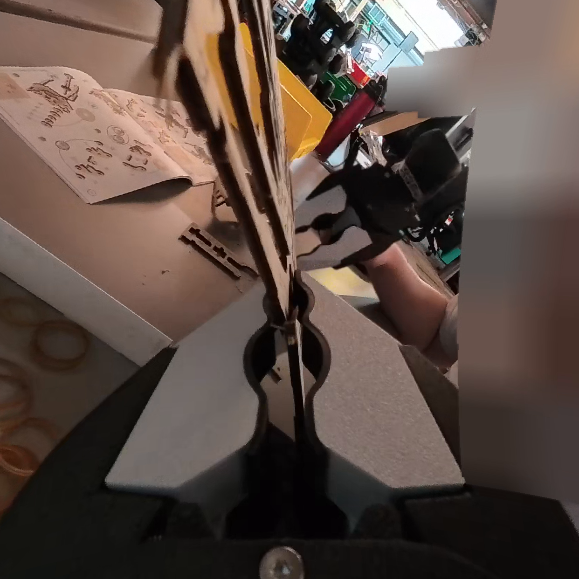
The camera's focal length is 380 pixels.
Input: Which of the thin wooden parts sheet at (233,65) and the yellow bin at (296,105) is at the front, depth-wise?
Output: The thin wooden parts sheet is the nearer one.
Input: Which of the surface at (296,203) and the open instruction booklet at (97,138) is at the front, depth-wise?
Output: The open instruction booklet at (97,138) is the nearer one.
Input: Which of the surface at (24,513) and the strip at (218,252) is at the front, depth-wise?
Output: The surface at (24,513) is the nearer one.
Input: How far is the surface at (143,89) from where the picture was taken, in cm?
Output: Depth: 50.4 centimetres.
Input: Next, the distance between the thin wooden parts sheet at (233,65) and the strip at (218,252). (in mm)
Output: About 313 millimetres.
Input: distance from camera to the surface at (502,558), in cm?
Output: Estimated at 5.2 centimetres.
